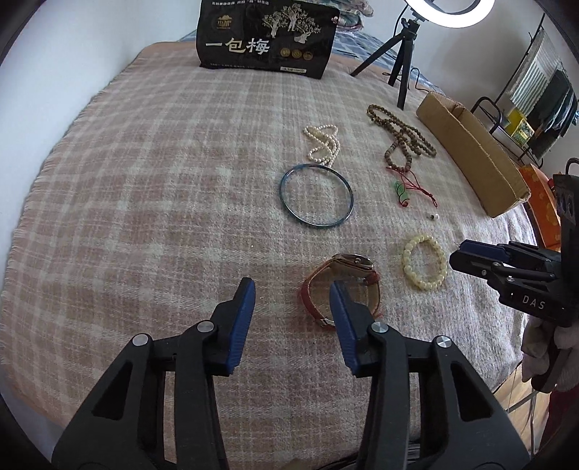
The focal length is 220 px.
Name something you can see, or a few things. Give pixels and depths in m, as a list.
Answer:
- red-strapped watch (354, 261): 0.156 m
- plaid blanket (163, 180): 0.180 m

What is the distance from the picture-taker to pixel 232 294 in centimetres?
15.0

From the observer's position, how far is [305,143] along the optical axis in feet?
0.77

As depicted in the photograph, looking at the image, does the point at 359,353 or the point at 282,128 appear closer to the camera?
the point at 359,353

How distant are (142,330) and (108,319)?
3.2cm

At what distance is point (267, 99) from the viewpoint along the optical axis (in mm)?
270

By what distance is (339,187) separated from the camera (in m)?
0.21

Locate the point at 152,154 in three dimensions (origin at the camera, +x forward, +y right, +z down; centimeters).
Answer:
(19.1, -14.3, -7.6)

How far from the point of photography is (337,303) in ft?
0.33

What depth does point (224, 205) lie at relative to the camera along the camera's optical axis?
180 millimetres

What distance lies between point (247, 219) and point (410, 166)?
0.728 feet

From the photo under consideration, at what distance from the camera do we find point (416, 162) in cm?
26.6

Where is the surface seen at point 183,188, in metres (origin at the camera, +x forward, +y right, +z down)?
(0.180, -0.094, -0.035)

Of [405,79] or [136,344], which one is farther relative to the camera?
[405,79]

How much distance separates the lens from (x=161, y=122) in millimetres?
216

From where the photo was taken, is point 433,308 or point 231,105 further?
point 231,105

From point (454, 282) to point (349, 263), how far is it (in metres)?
0.14

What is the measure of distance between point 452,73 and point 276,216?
224.5cm
